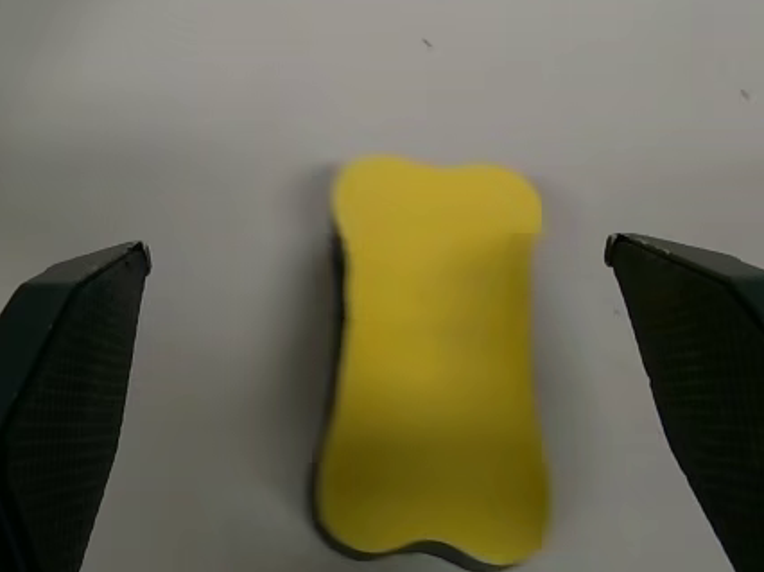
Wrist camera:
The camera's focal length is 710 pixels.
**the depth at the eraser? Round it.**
12 centimeters

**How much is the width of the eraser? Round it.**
3 centimeters

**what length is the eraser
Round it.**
7 centimeters

